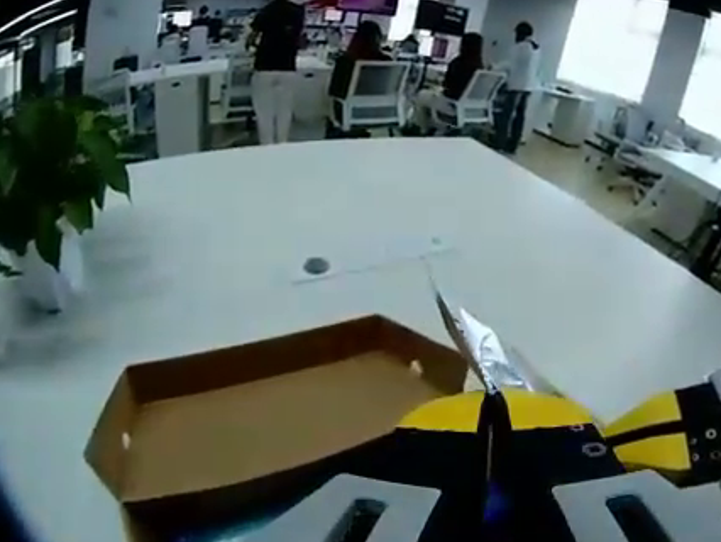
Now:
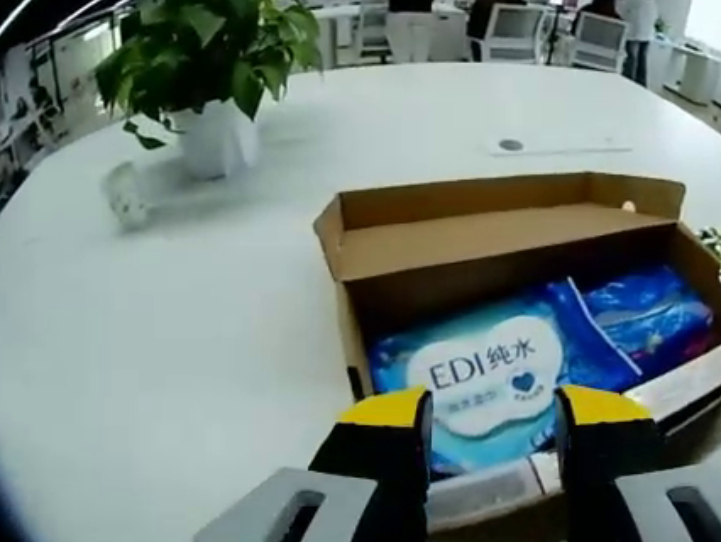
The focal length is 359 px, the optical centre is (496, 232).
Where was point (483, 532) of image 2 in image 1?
out of view
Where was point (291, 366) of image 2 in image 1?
hidden
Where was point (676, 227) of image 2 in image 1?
hidden
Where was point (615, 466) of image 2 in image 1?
on the gripper
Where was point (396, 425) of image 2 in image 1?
on the gripper
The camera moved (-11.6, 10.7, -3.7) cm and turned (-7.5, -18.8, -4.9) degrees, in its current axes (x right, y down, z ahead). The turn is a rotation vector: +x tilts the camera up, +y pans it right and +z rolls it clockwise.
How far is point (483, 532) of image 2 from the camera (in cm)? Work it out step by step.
In image 1: out of view, so can't triangulate
Depth by eye ≈ 17.0 cm
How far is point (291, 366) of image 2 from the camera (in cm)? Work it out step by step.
In image 1: hidden, so can't triangulate
Depth by eye ≈ 24.2 cm
